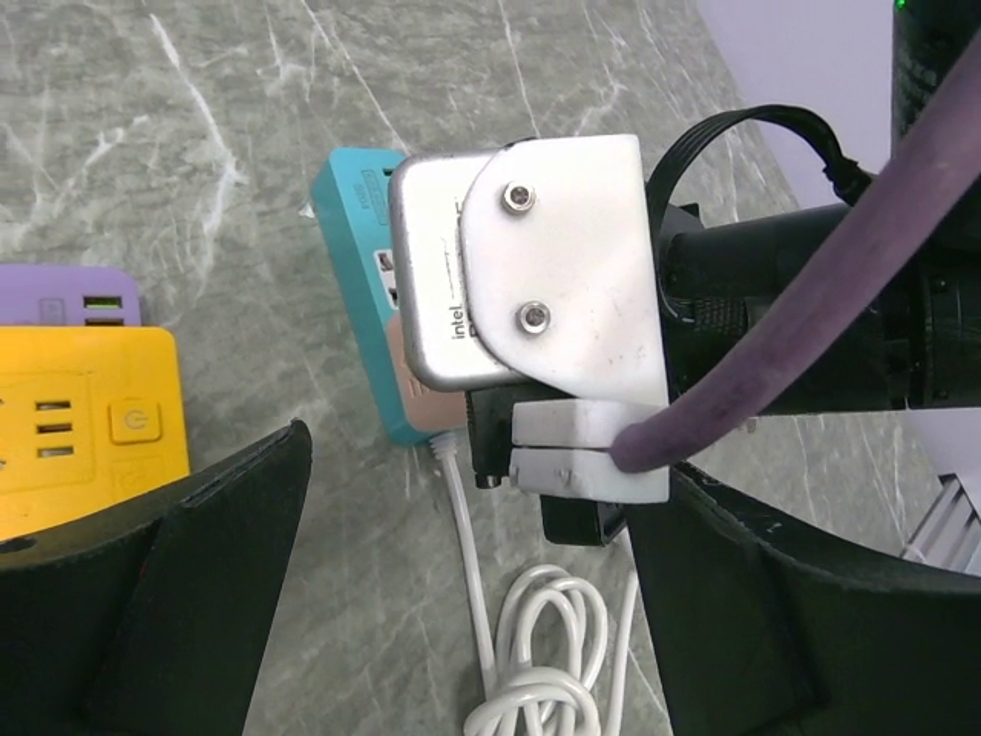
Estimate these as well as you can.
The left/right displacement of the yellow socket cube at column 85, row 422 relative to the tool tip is 10.4 centimetres left.
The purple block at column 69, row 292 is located 17.4 centimetres from the end effector's fingertips.
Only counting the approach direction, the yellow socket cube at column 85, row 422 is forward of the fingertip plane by 0.9 centimetres.
